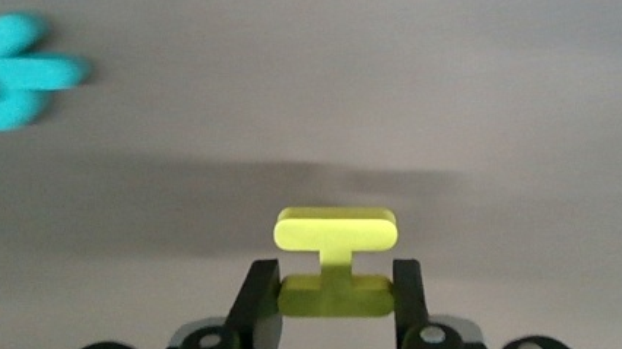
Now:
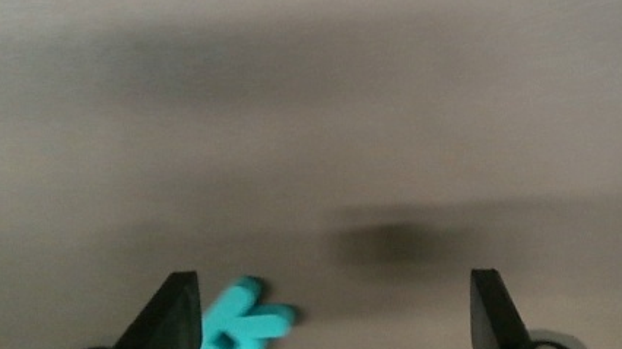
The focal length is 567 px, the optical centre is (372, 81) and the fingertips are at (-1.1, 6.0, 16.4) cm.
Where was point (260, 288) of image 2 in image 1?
[44, 31]
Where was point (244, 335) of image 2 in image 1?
[11, 83]
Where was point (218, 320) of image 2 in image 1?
out of view
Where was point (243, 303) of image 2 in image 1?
[14, 41]
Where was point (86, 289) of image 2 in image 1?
out of view
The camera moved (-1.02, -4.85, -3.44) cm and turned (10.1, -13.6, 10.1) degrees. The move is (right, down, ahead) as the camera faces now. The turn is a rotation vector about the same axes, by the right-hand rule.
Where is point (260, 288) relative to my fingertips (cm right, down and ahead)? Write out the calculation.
In image 1: (44, 31)
Lens distortion: small
Corrected for the turn = (44, 31) rotated by (-10.1, 13.6, -10.1) degrees = (208, 173)
Shift in y = 173 - 288 = -115 px
Pixels from centre = 173 - 81 = 92 px
Depth = (focal length * move down - pixels from centre * move ahead) / shift = (567 * (-4.85) - 92 * (-3.44)) / (-115) = (-2749.95 - (-316.48)) / (-115) = -2433.47 / (-115) = 21.2 cm
Right of the camera = (x - centre x) * depth / focal length = (260 - 372) * 21.2 / 567 = -4.2 cm
Down from the camera = (y - centre y) * depth / focal length = (288 - 81) * 21.2 / 567 = 7.7 cm
Offset = (right, down, depth) - fingertips = (-4.2, 7.7, 21.2) - (-1.1, 6.0, 16.4) = (-3.1, 1.7, 4.8) cm
Between the fingers? no
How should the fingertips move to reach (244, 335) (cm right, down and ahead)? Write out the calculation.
In image 1: (11, 83)
Lens distortion: small
Corrected for the turn = (11, 83) rotated by (-10.1, 13.6, -10.1) degrees = (185, 225)
Shift in y = 225 - 335 = -110 px
Pixels from centre = 225 - 81 = 144 px
Depth = (focal length * move down - pixels from centre * move ahead) / shift = (567 * (-4.85) - 144 * (-3.44)) / (-110) = (-2749.95 - (-495.36)) / (-110) = -2254.59 / (-110) = 20.5 cm
Right of the camera = (x - centre x) * depth / focal length = (244 - 372) * 20.5 / 567 = -4.6 cm
Down from the camera = (y - centre y) * depth / focal length = (335 - 81) * 20.5 / 567 = 9.2 cm
Offset = (right, down, depth) - fingertips = (-4.6, 9.2, 20.5) - (-1.1, 6.0, 16.4) = (-3.5, 3.2, 4.1) cm
Between the fingers? no
